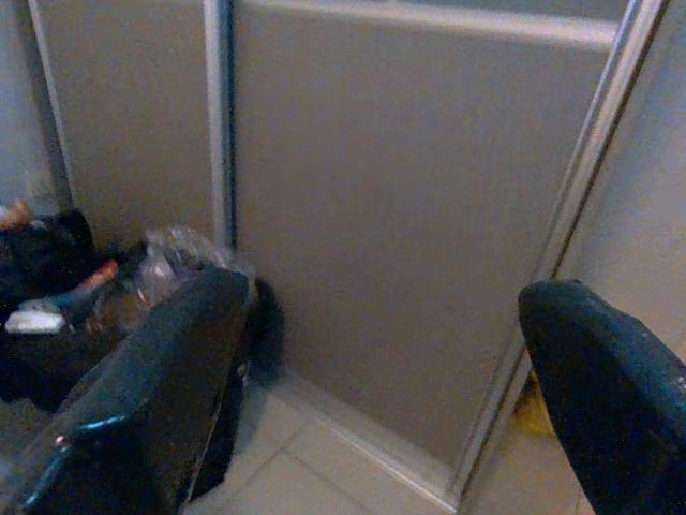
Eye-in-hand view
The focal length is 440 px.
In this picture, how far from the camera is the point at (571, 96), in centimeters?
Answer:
52.3cm
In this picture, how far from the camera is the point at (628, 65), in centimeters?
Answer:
48.2cm
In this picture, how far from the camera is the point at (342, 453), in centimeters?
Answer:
94.6cm
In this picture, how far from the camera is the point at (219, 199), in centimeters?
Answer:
91.2cm
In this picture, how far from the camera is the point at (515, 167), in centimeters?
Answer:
58.8cm
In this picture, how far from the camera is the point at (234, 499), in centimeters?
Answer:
84.1cm
